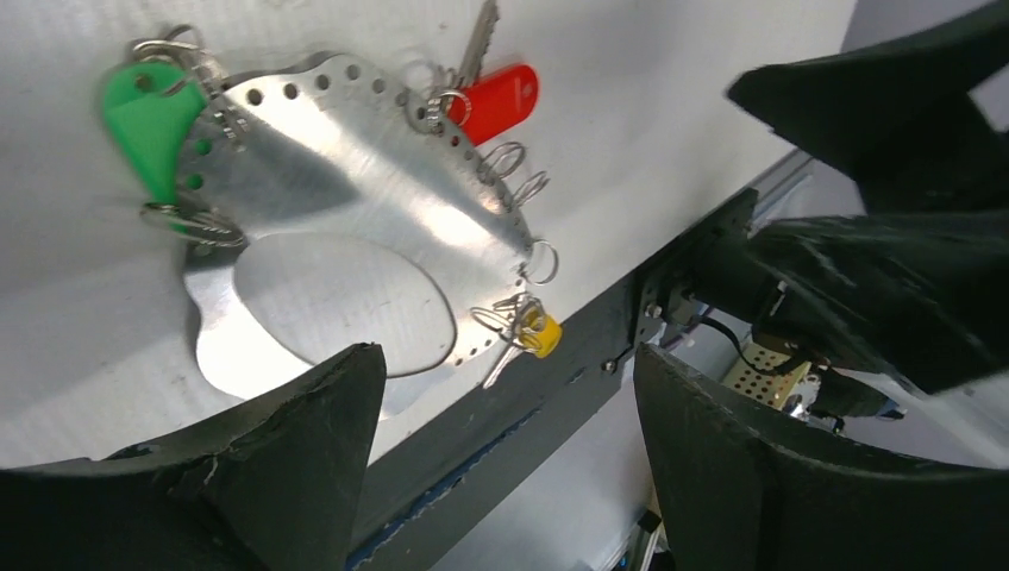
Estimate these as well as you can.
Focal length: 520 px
Looking at the picture, what's the actual width of the red-tagged key located at (502,95)?
(A) 33mm
(B) 22mm
(C) 49mm
(D) 72mm
B
Depth comparison between the red-tagged key located at (502,95) and the green-tagged key located at (149,118): which is farther?
(A) the red-tagged key
(B) the green-tagged key
A
